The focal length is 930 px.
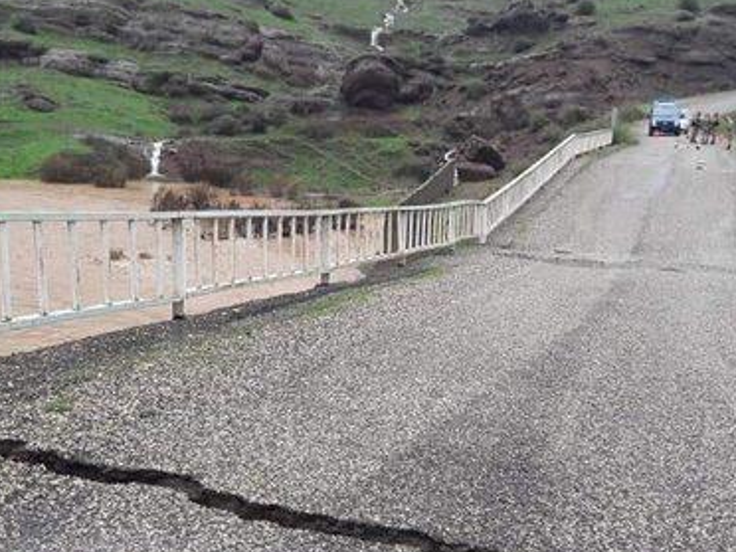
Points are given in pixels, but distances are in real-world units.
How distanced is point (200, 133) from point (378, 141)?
8490 mm

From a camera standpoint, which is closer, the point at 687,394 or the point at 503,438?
the point at 503,438

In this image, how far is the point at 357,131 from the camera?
4605 centimetres

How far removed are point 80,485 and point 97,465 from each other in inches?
9.7

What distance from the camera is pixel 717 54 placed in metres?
61.5

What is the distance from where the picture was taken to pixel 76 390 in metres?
5.94

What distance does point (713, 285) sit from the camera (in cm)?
1363

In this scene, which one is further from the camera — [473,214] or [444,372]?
[473,214]

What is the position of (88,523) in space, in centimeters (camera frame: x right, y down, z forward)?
(-123, 109, 404)

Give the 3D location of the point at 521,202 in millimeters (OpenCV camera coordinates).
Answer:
(4022, -1903, 24287)

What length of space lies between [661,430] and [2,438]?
12.9ft

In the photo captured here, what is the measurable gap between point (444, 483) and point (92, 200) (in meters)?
23.5

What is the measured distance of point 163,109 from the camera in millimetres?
43377

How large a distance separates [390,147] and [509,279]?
1214 inches

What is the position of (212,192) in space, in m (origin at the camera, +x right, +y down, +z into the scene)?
(-4.83, -2.57, 29.15)

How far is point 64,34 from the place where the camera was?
50.6 metres

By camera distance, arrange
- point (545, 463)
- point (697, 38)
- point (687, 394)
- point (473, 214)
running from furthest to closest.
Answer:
point (697, 38) → point (473, 214) → point (687, 394) → point (545, 463)

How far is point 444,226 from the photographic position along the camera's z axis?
17.7 m

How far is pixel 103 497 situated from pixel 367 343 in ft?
13.1

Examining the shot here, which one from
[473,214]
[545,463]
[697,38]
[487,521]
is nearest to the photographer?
[487,521]

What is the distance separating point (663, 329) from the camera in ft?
31.5

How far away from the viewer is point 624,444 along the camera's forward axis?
5.51 metres

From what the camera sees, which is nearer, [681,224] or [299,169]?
[681,224]
